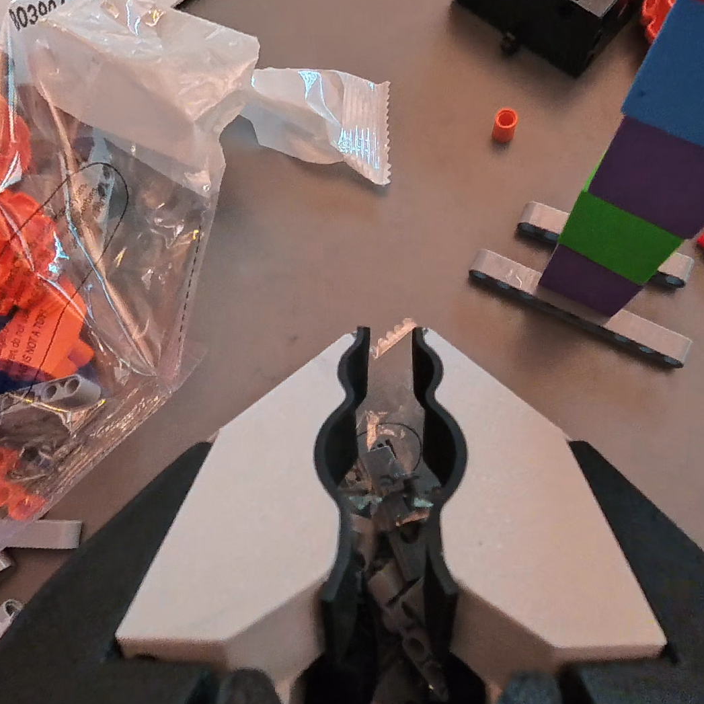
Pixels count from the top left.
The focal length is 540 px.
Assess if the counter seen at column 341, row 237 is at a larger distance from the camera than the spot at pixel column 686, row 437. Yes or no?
Yes.

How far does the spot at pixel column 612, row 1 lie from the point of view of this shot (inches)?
6.6 in.

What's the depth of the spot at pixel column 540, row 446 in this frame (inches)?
3.5 in.

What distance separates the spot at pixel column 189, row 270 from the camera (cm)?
16.2 cm.

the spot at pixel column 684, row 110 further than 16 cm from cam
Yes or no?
No.

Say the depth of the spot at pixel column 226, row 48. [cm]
16.3 cm.

